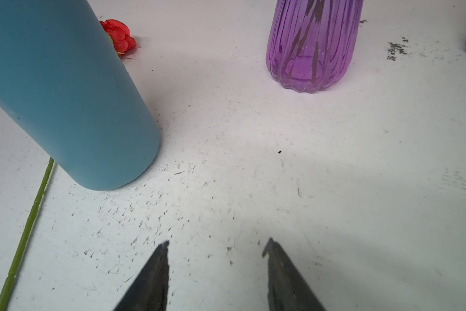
Suppose the picture were reflected as in a mirror. Where would the red flower seen at (116, 28) sit relative to the gripper, right or left? -> Right.
If I widen the canvas only on the side where the red flower seen at (116, 28) lies relative to the gripper, do I extend the left or right edge? -> Left.
